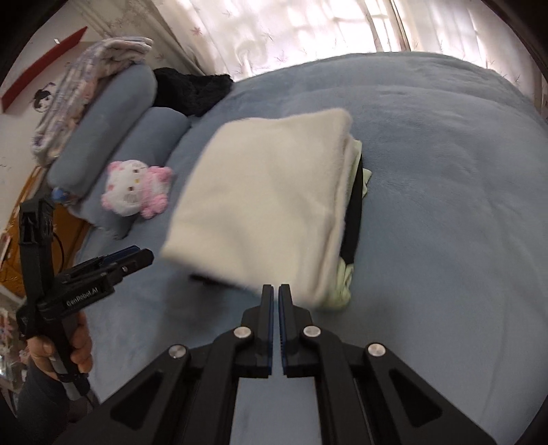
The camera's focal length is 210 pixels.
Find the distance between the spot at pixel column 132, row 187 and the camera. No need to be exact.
Approx. 19 inches.
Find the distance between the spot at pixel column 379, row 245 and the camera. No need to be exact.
Approx. 10 inches.
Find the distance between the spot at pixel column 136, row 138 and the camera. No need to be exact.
Approx. 23 inches.
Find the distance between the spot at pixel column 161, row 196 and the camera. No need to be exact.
Approx. 21 inches.
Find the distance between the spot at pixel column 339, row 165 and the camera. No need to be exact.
Approx. 10 inches.
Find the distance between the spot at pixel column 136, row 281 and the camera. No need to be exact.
Approx. 18 inches.
